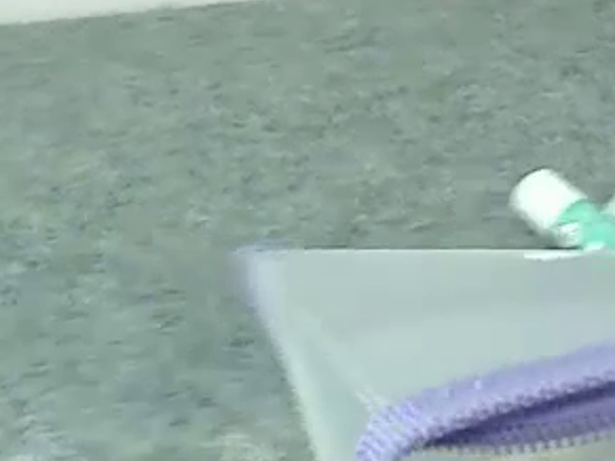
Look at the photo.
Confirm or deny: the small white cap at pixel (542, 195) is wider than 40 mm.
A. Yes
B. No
B. No
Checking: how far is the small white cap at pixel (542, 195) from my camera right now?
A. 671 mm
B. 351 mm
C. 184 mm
B. 351 mm
